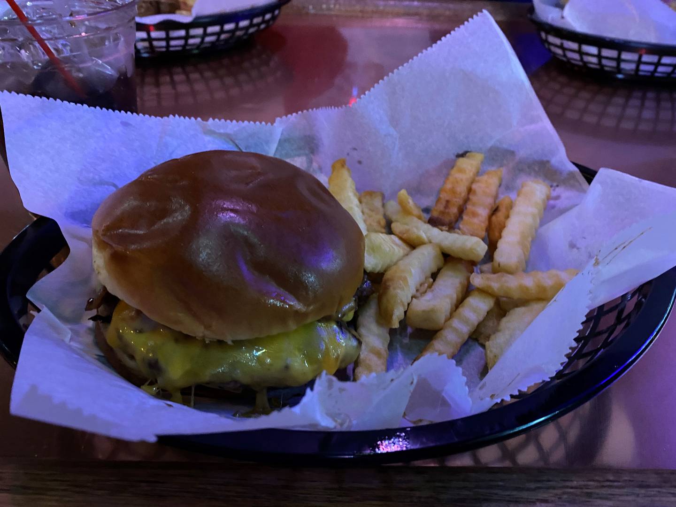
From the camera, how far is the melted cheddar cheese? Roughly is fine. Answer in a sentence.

The melted cheddar cheese appears at a camera distance of 34 cm.

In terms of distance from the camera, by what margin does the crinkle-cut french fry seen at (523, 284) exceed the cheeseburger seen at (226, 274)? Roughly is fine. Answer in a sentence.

The camera's distance to the crinkle-cut french fry seen at (523, 284) is greater than its distance to the cheeseburger seen at (226, 274) by 5 cm.

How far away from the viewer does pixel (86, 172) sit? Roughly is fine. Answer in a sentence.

From the lens, pixel (86, 172) is about 41 cm away.

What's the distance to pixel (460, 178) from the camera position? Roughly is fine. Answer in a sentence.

In this image, the depth of pixel (460, 178) is roughly 45 cm.

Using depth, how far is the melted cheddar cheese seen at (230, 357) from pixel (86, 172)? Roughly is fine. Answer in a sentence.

Measured in 3D, the distance from the melted cheddar cheese seen at (230, 357) to pixel (86, 172) is 13 cm.

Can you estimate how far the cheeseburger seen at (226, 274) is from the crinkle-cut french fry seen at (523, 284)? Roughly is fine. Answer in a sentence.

A straight line from the crinkle-cut french fry seen at (523, 284) to the cheeseburger seen at (226, 274) would be 14 cm long.

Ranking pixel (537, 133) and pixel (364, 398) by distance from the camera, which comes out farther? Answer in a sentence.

Of pixel (537, 133) and pixel (364, 398), the one farther from the camera is pixel (537, 133).

